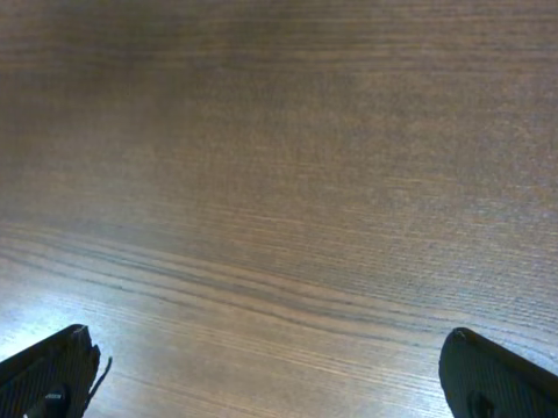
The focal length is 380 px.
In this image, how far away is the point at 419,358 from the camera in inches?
9.34

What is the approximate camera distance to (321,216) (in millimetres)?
249

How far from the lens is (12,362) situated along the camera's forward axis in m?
0.069

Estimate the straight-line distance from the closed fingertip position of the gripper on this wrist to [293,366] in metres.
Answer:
0.178

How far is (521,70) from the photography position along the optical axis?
0.218 m

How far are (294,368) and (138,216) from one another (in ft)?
0.519

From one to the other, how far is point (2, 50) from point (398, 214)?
0.348 metres

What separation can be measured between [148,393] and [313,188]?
0.661 ft

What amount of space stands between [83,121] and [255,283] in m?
0.187

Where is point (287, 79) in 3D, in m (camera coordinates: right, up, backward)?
(0.006, 0.087, -0.252)

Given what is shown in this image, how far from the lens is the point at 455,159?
229 millimetres

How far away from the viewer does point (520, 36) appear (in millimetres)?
218

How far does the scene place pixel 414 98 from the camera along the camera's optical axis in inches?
9.17

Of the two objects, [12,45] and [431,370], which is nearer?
[431,370]

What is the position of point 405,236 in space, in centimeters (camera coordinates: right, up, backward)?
(7.8, -1.7, -23.7)

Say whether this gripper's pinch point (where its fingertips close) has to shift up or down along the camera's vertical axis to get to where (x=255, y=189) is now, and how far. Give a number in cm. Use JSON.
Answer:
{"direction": "up", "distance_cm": 4.8}

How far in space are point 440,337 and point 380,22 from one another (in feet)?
0.652

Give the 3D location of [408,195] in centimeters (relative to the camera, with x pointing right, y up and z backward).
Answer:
(8.0, 0.8, -23.6)

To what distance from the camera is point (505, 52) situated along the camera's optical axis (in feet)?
0.722

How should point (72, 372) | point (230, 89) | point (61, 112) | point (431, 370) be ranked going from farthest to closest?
point (61, 112)
point (230, 89)
point (431, 370)
point (72, 372)

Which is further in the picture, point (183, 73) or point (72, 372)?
point (183, 73)

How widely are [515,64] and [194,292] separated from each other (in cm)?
25.0

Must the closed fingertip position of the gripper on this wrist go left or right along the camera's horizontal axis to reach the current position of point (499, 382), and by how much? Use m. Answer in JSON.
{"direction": "right", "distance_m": 0.046}

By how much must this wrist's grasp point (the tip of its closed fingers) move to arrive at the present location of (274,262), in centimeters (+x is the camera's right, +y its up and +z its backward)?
(0.0, -0.2, -16.3)

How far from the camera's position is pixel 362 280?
0.244m

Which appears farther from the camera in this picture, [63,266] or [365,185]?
[63,266]

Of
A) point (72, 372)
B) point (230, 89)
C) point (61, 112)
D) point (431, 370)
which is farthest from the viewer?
point (61, 112)
